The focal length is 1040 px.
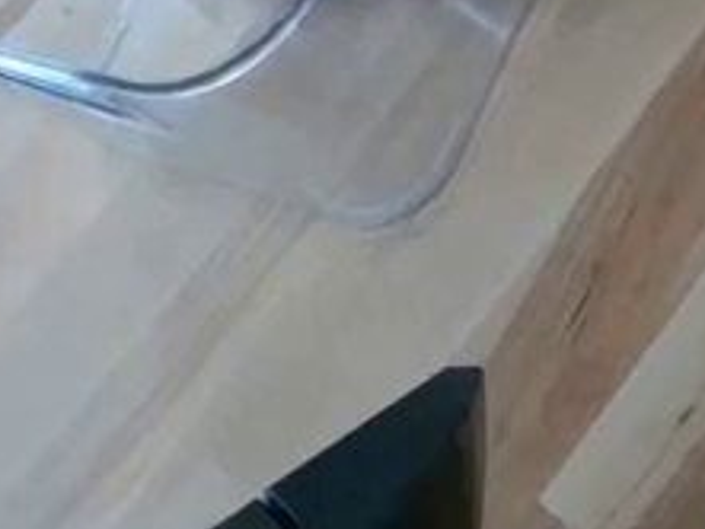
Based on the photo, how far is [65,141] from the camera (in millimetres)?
385

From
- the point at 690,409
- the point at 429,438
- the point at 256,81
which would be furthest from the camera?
the point at 256,81

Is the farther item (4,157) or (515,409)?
(4,157)

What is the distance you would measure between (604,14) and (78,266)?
18.8cm

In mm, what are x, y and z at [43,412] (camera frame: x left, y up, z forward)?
(92, -45, 348)

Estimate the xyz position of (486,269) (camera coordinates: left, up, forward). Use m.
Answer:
(-0.039, -0.001, 0.300)

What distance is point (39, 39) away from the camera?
1.341 feet

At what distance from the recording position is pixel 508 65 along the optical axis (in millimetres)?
321

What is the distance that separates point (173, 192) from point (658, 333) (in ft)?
0.55

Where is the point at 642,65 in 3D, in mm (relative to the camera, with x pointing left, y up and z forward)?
(-87, 60, 301)

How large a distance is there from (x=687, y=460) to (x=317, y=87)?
0.563 ft

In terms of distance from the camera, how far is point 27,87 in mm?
402

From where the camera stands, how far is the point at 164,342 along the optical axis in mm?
338

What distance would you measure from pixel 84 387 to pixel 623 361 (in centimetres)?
16.9

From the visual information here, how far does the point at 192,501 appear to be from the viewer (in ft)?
1.03

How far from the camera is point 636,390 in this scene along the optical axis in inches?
10.57

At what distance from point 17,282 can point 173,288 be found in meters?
0.06

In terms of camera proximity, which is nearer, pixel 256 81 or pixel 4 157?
pixel 256 81

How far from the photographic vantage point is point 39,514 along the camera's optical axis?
1.100 feet

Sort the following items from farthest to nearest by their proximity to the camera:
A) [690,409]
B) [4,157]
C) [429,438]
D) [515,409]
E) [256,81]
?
[4,157], [256,81], [515,409], [690,409], [429,438]

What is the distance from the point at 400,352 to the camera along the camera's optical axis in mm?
303

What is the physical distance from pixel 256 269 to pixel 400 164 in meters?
0.06

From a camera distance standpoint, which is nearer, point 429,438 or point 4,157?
point 429,438
